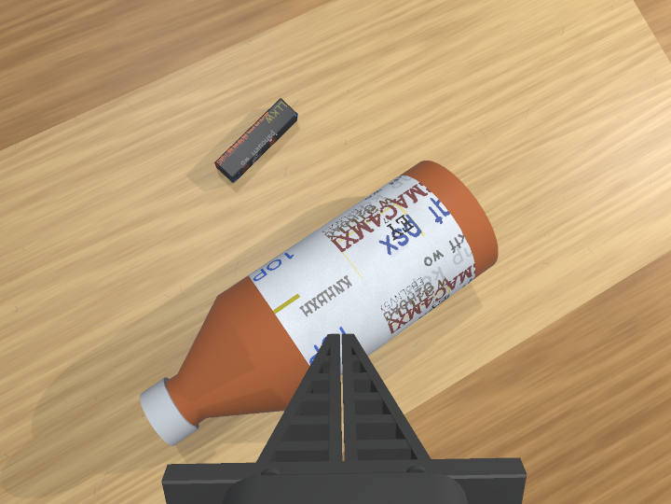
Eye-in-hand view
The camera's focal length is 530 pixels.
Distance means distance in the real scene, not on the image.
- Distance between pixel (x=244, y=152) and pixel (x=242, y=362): 12 centimetres
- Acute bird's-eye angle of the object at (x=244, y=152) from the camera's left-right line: 47°
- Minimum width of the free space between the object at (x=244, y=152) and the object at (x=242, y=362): 6 centimetres
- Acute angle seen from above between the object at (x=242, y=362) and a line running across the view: 34°
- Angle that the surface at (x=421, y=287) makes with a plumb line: 57°
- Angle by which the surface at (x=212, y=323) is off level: 59°
